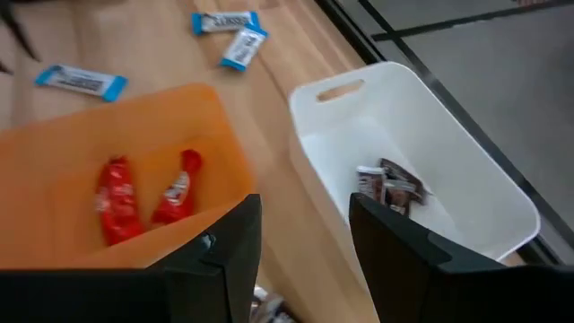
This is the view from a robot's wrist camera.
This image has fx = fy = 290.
**What is the projected distance from the fingertips to the orange tray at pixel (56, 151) along the approach direction, in centimeters? Number only.**
14.4

**How much lateral travel brings the tool tip in line with the orange tray, in centimeters? Number only. Use signs: + is right.**
-21.3

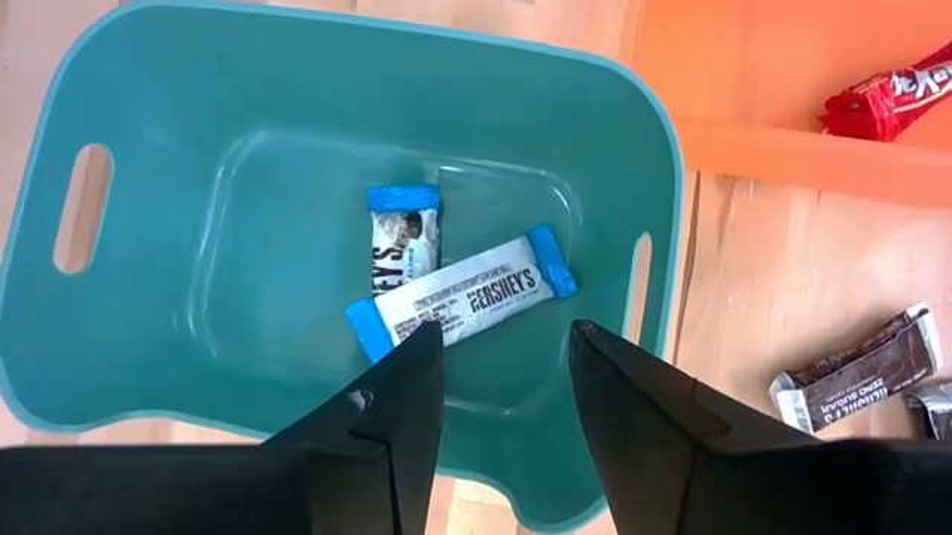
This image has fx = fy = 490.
**What is the projected distance from the fingertips to the orange tray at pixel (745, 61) along the approach direction, in centimeters? Number only.**
14.8

**How much lateral travel brings the tool tip in line with the orange tray, in centimeters? Number only. Use signs: + is right.**
11.7

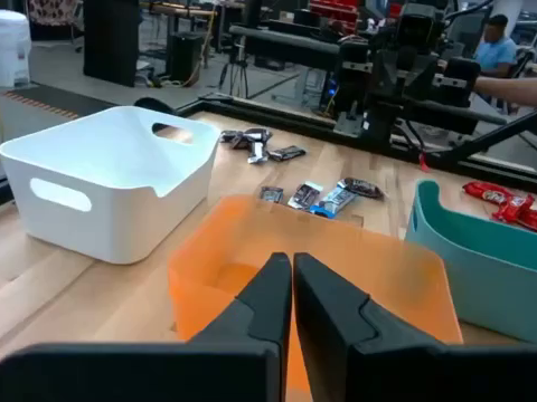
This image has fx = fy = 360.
**What is the projected distance from the fingertips to the orange tray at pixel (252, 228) along the approach direction, in centimeters? Number only.**
20.8

**How much lateral travel brings the tool tip in line with the orange tray, in centimeters? Number only. Count right as positive.**
-1.8

